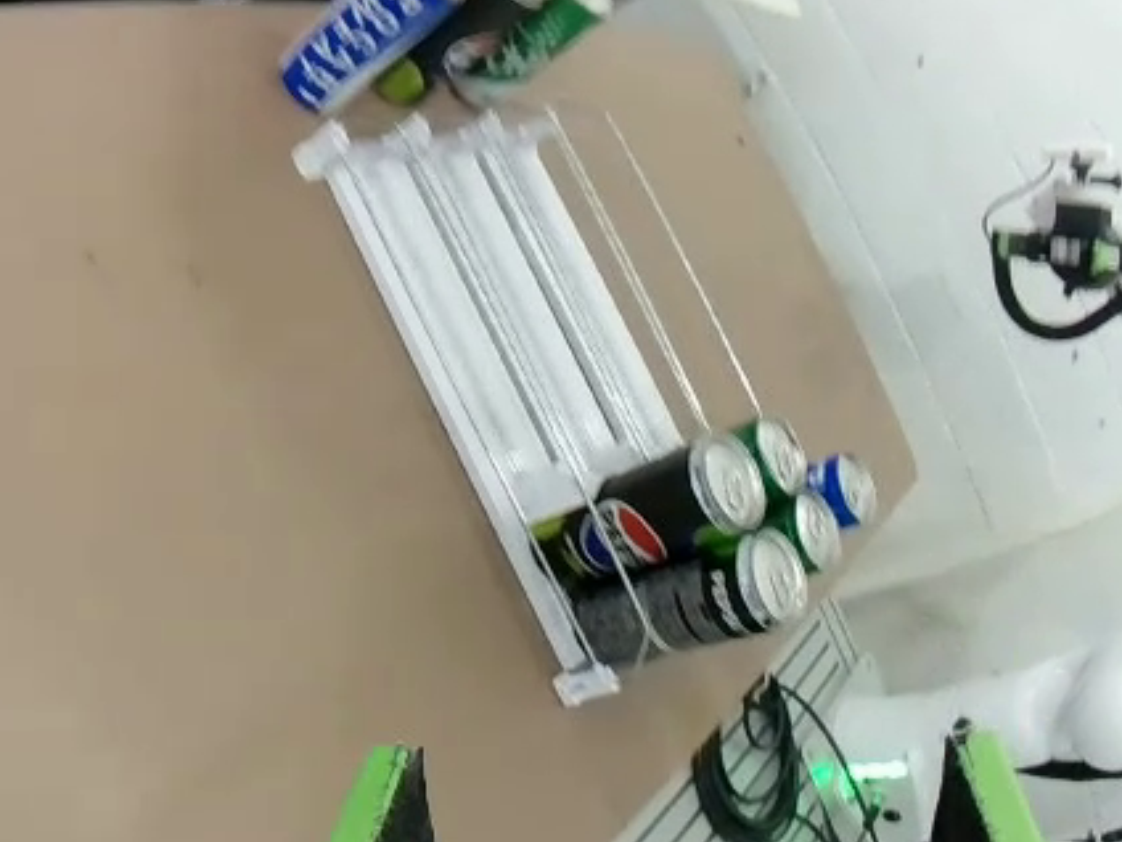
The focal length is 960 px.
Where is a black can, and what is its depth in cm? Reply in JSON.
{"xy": [744, 594], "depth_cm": 49.0}
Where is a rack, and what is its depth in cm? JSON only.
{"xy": [546, 390], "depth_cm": 63.4}
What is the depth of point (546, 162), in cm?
72.9
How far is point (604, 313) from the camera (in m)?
0.71
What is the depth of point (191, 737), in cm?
40.0
